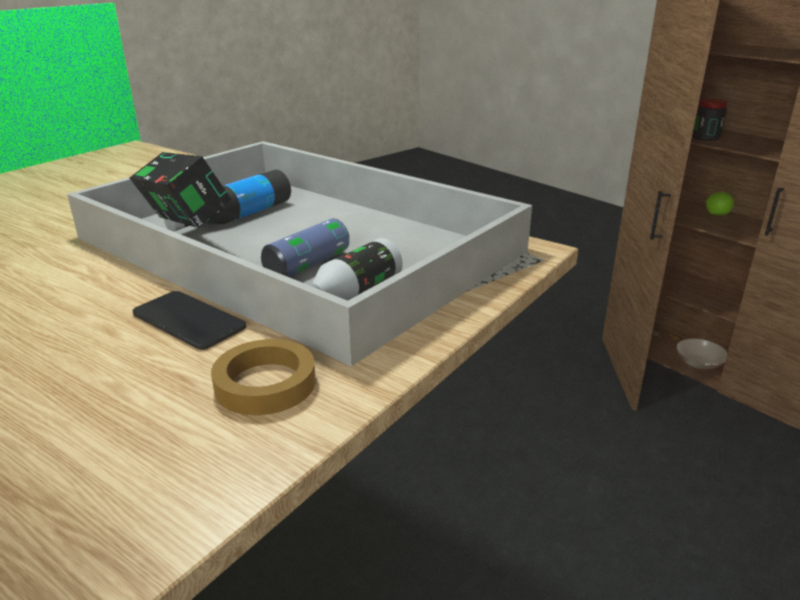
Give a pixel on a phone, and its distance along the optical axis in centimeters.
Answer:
(189, 319), 81.9 centimeters

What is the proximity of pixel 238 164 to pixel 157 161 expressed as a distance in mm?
289

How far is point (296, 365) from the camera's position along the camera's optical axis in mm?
726

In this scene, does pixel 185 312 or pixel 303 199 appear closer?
pixel 185 312

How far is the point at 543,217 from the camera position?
3722mm

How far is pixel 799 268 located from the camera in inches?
75.90

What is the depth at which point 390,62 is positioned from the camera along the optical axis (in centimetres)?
459.0

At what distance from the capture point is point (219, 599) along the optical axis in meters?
1.555

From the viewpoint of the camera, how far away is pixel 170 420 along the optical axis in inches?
25.88

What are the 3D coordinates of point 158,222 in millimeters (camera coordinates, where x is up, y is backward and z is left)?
(132, -1124, 411)

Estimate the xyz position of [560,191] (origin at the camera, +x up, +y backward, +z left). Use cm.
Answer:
(67.5, -411.4, -99.9)

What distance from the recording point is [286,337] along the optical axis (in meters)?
0.796

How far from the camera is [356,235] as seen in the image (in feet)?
3.502

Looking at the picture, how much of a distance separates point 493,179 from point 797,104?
259.1 centimetres

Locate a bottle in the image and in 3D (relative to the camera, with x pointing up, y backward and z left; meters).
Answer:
[359, 269], at (0.039, -0.841, 0.052)

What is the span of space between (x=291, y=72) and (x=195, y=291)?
3534 millimetres

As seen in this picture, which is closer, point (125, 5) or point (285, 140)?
point (125, 5)

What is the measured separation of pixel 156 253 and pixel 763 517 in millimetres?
1687

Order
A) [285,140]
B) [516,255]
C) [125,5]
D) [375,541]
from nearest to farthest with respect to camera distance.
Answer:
1. [516,255]
2. [375,541]
3. [125,5]
4. [285,140]
